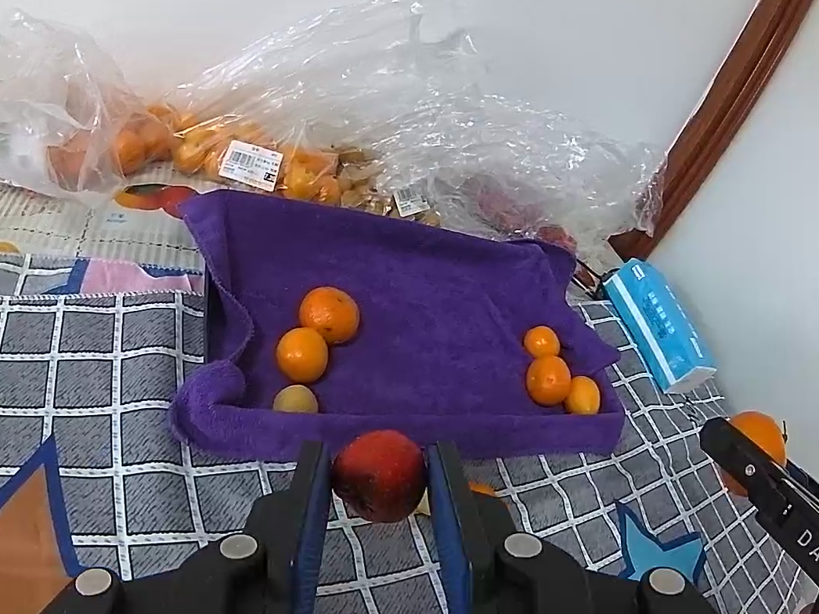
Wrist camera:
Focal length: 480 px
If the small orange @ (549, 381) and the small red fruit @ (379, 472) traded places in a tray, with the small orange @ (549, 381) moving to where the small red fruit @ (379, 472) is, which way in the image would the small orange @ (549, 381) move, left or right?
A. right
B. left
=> B
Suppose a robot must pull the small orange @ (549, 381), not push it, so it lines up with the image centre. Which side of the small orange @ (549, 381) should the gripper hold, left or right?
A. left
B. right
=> A
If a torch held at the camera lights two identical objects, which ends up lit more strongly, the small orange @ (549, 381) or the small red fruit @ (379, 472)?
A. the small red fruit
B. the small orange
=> A
